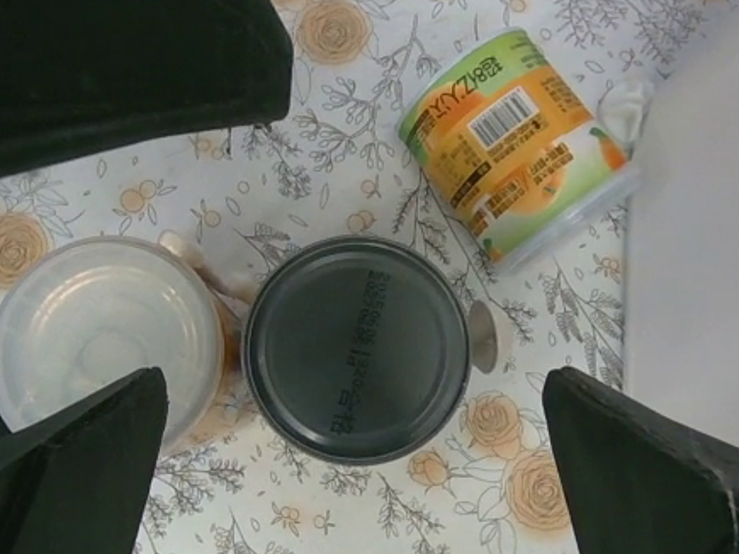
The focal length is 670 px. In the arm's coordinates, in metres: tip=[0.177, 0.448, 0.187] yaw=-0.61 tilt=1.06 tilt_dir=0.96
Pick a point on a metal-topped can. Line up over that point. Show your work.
Metal-topped can: at (355, 350)
Going straight down, the gripper lands at: (356, 390)
Error right in the picture ≈ 0.000 m
Error up in the picture ≈ 0.011 m
Picture right, in the arm's axes = (cos(yaw), sin(yaw)) = (cos(-0.61), sin(-0.61)) = (0.820, -0.573)
Picture up, in the arm's axes = (-sin(yaw), cos(yaw)) = (0.573, 0.820)
Move = error right × picture right + error up × picture up = 0.000 × (0.820, -0.573) + 0.011 × (0.573, 0.820) = (0.006, 0.009) m
Goal = tip + move = (0.177, 0.448) + (0.006, 0.009) = (0.183, 0.457) m
Length of the move = √(0.006² + 0.009²) = 0.011 m
Lined up to begin with (within 0.02 m)? 0.011 < 0.02, so yes
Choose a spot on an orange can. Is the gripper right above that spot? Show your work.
Orange can: at (522, 146)
Going straight down, the gripper lands at: (356, 390)
Error right in the picture ≈ 0.068 m
Error up in the picture ≈ 0.102 m
Picture right, in the arm's axes = (cos(yaw), sin(yaw)) = (cos(-0.61), sin(-0.61)) = (0.820, -0.573)
Picture up, in the arm's axes = (-sin(yaw), cos(yaw)) = (0.573, 0.820)
Move = error right × picture right + error up × picture up = 0.068 × (0.820, -0.573) + 0.102 × (0.573, 0.820) = (0.114, 0.045) m
Goal = tip + move = (0.177, 0.448) + (0.114, 0.045) = (0.291, 0.493) m
Length of the move = √(0.114² + 0.045²) = 0.123 m
Lined up (within 0.02 m)? 0.123 ≥ 0.02, so no
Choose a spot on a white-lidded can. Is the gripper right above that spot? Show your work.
White-lidded can: at (107, 350)
Going straight down, the gripper lands at: (356, 390)
Error right in the picture ≈ -0.069 m
Error up in the picture ≈ 0.010 m
Picture right, in the arm's axes = (cos(yaw), sin(yaw)) = (cos(-0.61), sin(-0.61)) = (0.820, -0.573)
Picture up, in the arm's axes = (-sin(yaw), cos(yaw)) = (0.573, 0.820)
Move = error right × picture right + error up × picture up = -0.069 × (0.820, -0.573) + 0.010 × (0.573, 0.820) = (-0.051, 0.048) m
Goal = tip + move = (0.177, 0.448) + (-0.051, 0.048) = (0.126, 0.496) m
Length of the move = √((-0.051)² + 0.048²) = 0.070 m
Lined up (within 0.02 m)? 0.070 ≥ 0.02, so no
